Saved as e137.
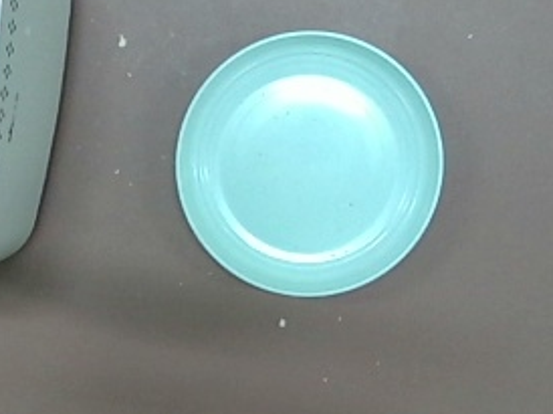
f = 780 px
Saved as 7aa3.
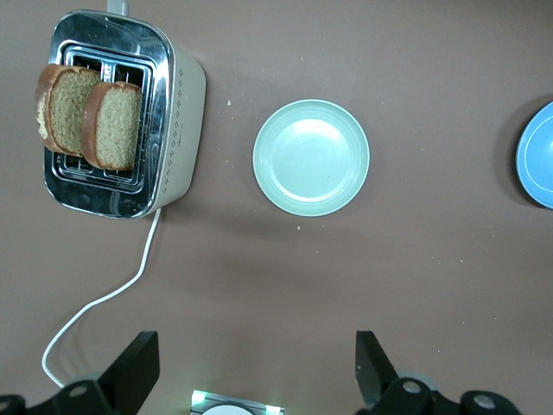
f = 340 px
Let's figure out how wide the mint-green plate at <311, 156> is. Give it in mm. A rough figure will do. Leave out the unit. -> 199
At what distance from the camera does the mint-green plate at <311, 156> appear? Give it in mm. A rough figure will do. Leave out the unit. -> 588
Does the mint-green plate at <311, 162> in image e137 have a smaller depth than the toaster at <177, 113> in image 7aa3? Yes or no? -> No.
